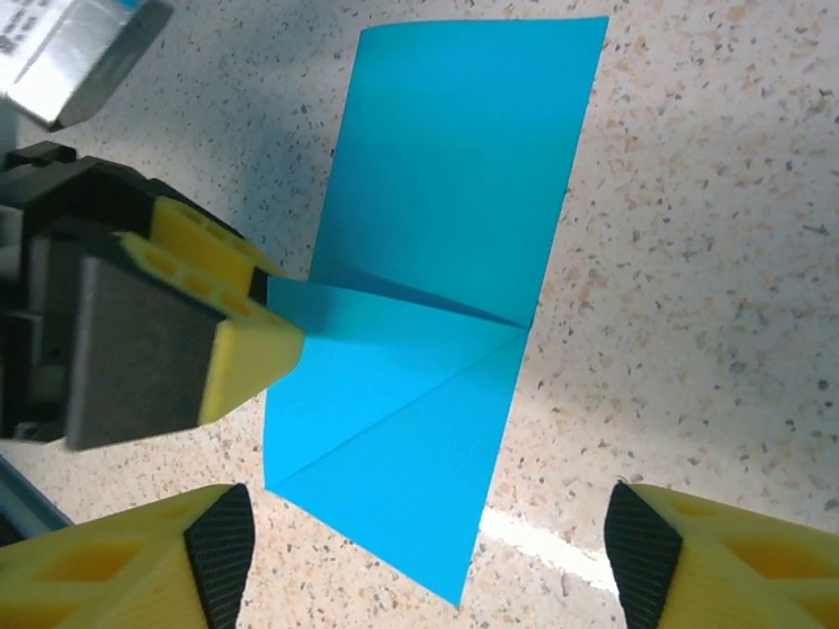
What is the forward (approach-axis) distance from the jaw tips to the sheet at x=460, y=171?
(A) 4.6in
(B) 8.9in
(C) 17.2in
A
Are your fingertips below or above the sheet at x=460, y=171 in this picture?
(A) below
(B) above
A
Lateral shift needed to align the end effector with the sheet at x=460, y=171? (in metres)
Right: 0.012m
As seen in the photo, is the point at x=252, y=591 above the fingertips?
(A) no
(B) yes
A
